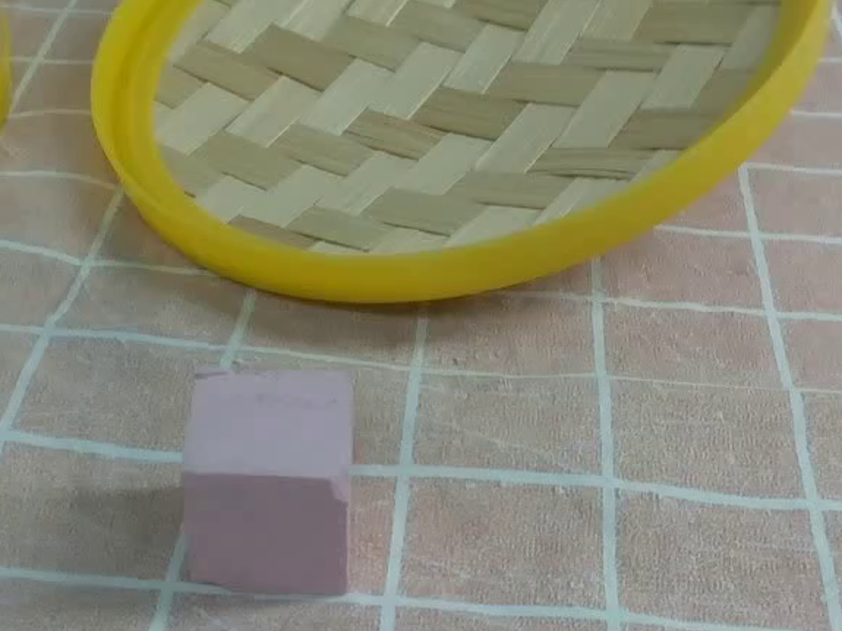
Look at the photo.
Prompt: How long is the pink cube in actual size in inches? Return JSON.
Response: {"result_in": 1.9}

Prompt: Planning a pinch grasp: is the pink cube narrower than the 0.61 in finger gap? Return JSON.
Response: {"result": false}

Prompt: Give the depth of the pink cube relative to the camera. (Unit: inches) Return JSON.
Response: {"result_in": 10.4}

